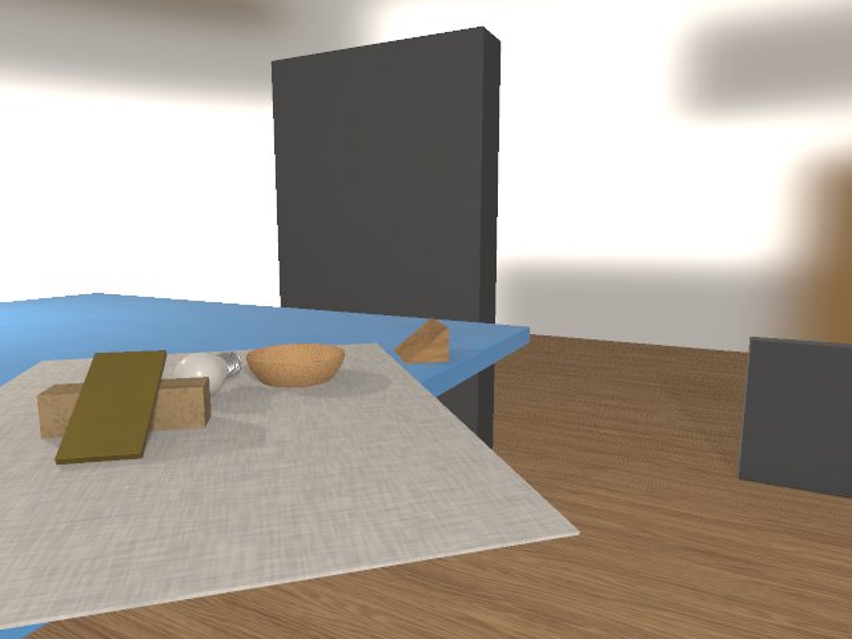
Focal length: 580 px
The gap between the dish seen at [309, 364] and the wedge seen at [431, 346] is 3.5 inches.
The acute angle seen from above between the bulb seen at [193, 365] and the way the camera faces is 13 degrees.
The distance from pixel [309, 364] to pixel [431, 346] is 6.9 inches.
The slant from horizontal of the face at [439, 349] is 90 degrees.
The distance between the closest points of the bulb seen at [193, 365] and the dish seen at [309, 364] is 0.2 inches.
